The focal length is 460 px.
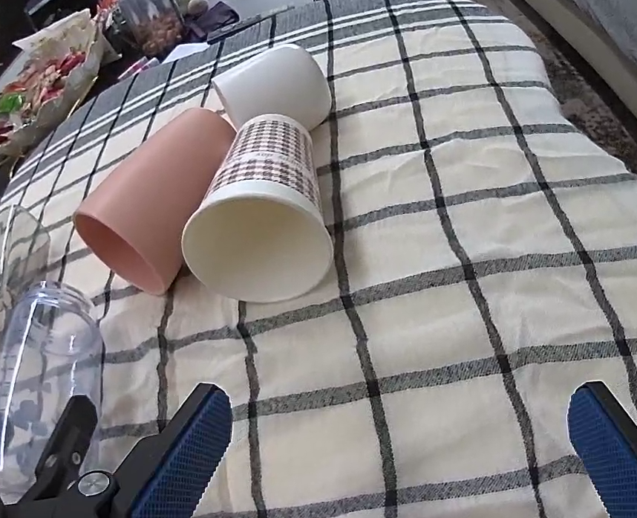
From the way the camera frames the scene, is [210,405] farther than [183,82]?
No

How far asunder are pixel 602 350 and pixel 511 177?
113mm

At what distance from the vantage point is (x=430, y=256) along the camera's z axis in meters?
0.226

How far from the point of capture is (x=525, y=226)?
0.218 metres

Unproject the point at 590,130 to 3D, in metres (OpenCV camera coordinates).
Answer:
(0.580, -0.286, 0.839)

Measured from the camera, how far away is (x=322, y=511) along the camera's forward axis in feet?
0.562

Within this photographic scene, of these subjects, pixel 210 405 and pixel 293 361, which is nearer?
pixel 210 405

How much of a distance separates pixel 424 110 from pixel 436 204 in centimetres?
8.7

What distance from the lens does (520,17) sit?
47.38 inches

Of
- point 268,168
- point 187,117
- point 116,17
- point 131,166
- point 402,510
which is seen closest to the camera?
point 402,510

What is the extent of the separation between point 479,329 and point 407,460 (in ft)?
0.220

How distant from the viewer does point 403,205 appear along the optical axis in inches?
9.87

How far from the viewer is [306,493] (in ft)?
0.584

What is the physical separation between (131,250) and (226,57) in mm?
260

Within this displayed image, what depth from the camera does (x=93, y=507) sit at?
0.069 meters

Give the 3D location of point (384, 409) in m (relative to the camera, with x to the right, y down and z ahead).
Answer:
(0.027, 0.065, 0.189)

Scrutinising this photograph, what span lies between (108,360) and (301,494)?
149mm

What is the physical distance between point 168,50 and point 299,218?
27.55 inches

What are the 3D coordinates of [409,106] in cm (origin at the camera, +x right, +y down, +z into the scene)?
(6.1, -10.6, 30.1)

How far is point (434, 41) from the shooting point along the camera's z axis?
0.343 metres

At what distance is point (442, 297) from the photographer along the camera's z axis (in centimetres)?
21.1

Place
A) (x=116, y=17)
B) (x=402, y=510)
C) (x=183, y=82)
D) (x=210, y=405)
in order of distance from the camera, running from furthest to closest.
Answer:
(x=116, y=17) > (x=183, y=82) > (x=402, y=510) > (x=210, y=405)

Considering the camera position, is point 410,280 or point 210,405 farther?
point 410,280
